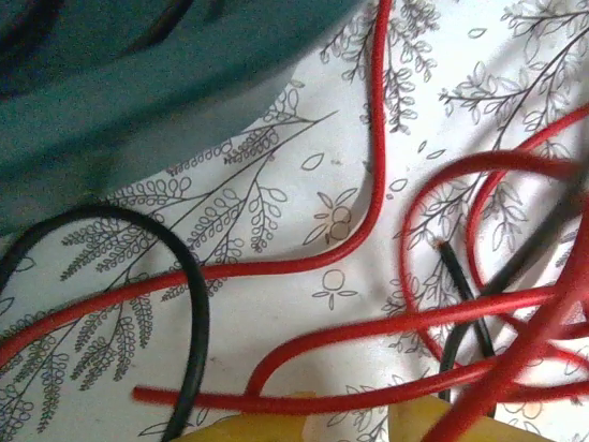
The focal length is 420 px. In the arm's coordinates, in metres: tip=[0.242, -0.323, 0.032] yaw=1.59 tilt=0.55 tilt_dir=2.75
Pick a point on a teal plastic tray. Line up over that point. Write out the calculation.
Teal plastic tray: pixel (100, 128)
Spot straight below the gripper: (339, 393)
Error right in the picture ≈ -0.035 m
Error up in the picture ≈ 0.043 m
Picture right, in the arm's axes = (cos(yaw), sin(yaw)) = (cos(1.59), sin(1.59)) = (-0.019, 1.000)
Picture up, in the arm's axes = (-sin(yaw), cos(yaw)) = (-1.000, -0.019)
Move = error right × picture right + error up × picture up = -0.035 × (-0.019, 1.000) + 0.043 × (-1.000, -0.019) = (-0.042, -0.036) m
Goal = tip + move = (0.242, -0.323) + (-0.042, -0.036) = (0.200, -0.359) m
Length of the move = √((-0.042)² + (-0.036)²) = 0.055 m
Lined up before the move (within 0.02 m)? 0.055 ≥ 0.02, so no
